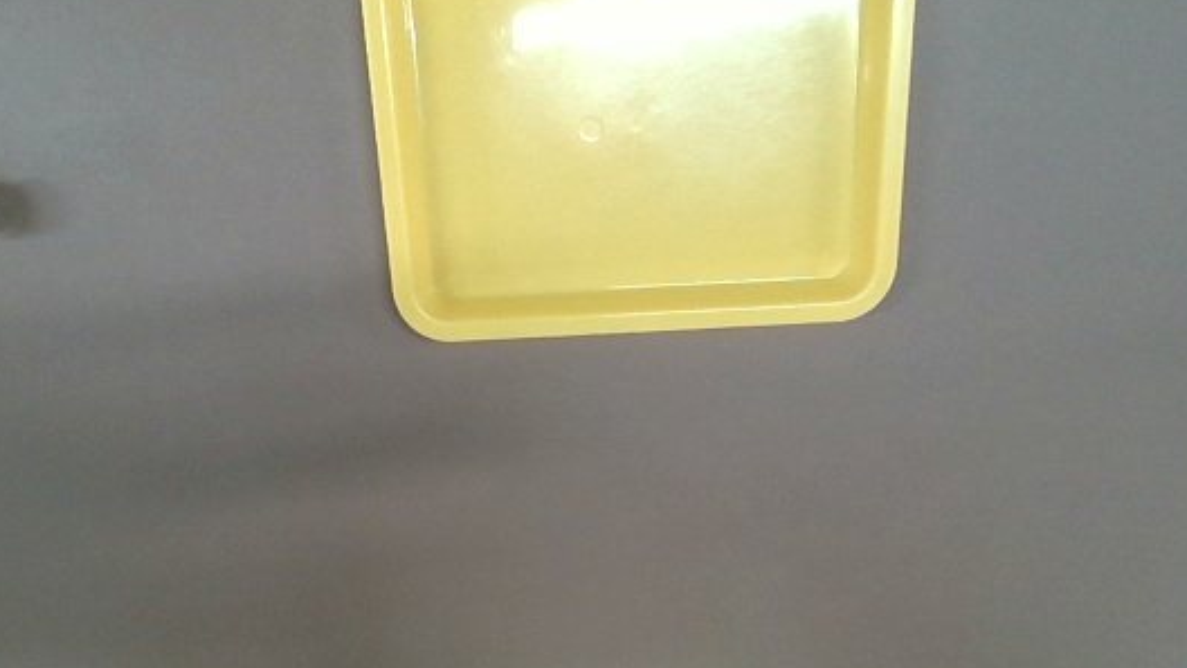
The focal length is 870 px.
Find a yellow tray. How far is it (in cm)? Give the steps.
Position in the image: (639, 95)
Edge pixels: (377, 130), (906, 94)
Size in pixels = sqrt((906 - 377)^2 + (130 - 94)^2) = 530 px
Actual size ≈ 33.2 cm
Depth = focal length * actual size / size in pixels = 870 * 33.2 / 530 = 54.5 cm
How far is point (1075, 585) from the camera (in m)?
0.663
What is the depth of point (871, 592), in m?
0.669
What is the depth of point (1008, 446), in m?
0.630
